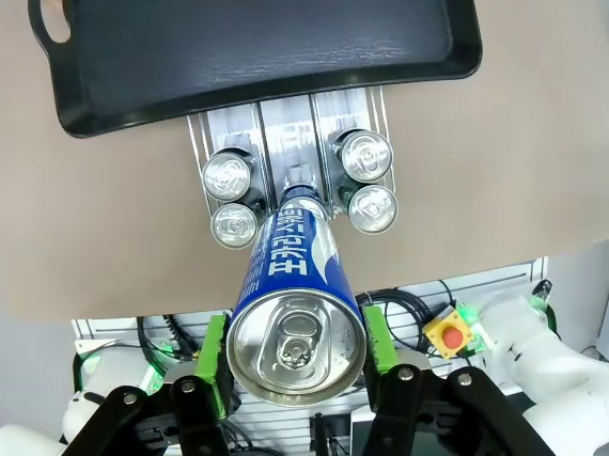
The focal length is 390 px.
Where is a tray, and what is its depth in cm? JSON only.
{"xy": [171, 41], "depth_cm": 43.0}
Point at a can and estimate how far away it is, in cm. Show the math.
Position in the image: (363, 152)
Edge pixels: (352, 129), (378, 180)
Apparent span = √((378 − 352)² + (180 − 129)²) = 57 px
Real span ≈ 5.7 cm
Depth = focal length × real span ÷ apparent span = 390 × 5.7 ÷ 57 = 39.0 cm
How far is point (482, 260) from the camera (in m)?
0.53
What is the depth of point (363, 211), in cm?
38.4
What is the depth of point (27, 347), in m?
1.74
